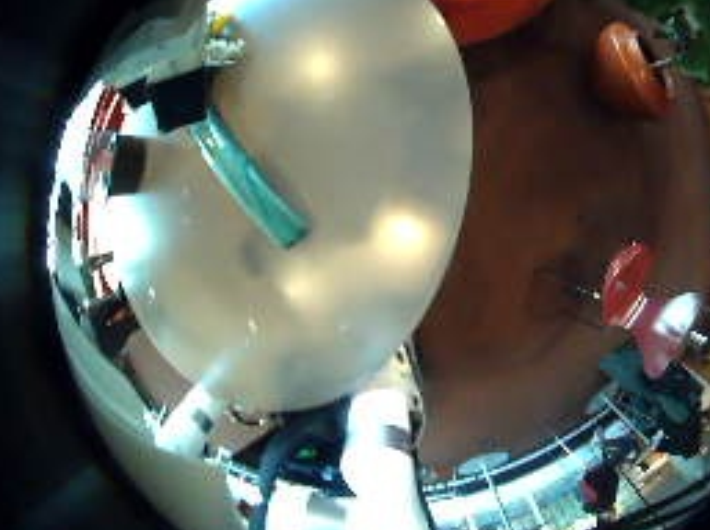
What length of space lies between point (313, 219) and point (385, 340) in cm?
17.3

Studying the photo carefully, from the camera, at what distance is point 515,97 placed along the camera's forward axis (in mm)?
627

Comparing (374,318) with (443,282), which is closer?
(374,318)

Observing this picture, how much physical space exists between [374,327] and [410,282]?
74 mm

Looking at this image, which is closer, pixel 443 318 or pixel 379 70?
pixel 379 70

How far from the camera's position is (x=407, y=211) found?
0.700 feet

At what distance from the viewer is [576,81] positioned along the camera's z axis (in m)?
0.439

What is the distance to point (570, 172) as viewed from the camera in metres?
0.650

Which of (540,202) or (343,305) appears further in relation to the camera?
(540,202)

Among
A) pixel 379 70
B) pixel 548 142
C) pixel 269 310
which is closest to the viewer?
pixel 379 70

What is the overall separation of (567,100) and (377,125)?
4.647 ft

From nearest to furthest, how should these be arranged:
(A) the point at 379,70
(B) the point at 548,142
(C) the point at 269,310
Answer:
(A) the point at 379,70 → (C) the point at 269,310 → (B) the point at 548,142

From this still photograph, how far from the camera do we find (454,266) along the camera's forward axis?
37.34 inches

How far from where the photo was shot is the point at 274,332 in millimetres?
296

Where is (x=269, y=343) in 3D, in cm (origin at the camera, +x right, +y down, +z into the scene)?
(-13.1, 11.6, 30.5)

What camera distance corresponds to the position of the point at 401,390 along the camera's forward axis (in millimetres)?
335

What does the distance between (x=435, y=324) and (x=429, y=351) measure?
7.74 inches

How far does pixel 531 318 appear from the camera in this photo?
94.2 centimetres

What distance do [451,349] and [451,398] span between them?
1.581ft

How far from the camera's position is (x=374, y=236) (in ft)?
0.749

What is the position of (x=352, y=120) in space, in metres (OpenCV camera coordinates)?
(-0.012, -0.156, 0.198)

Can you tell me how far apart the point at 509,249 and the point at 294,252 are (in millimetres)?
1053

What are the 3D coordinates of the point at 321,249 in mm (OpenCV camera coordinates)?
(-39, -17, 246)
